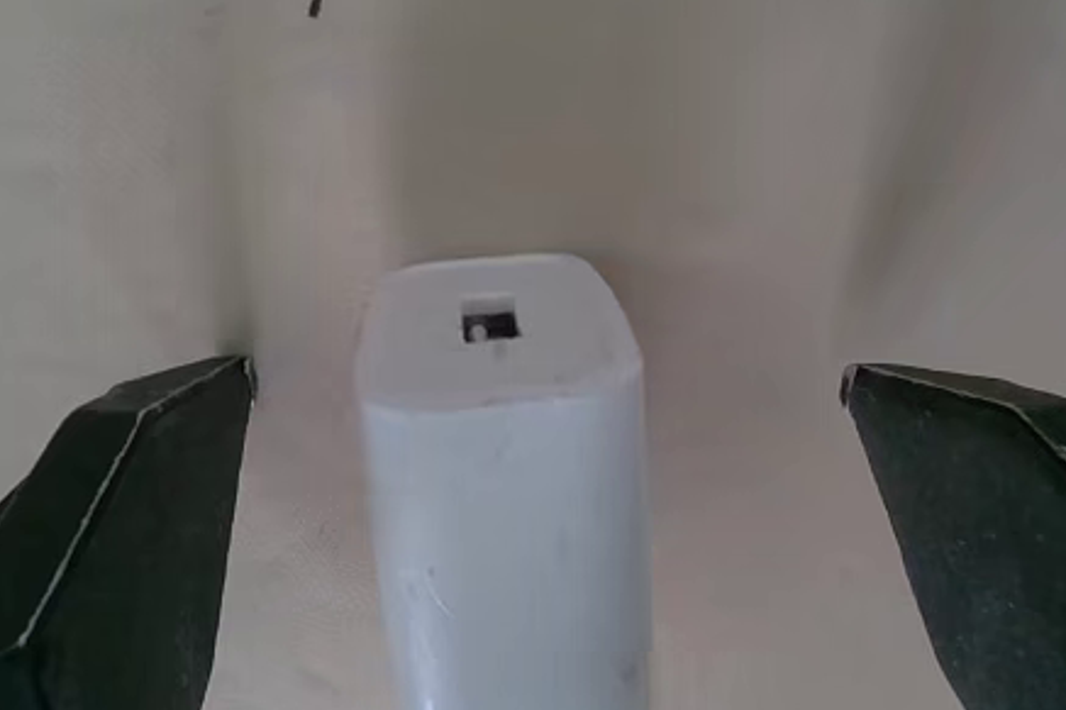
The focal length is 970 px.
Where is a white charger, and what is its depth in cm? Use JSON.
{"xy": [501, 379], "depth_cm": 8.0}
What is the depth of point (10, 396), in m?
0.11
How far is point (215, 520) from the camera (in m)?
0.09
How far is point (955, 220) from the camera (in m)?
0.11
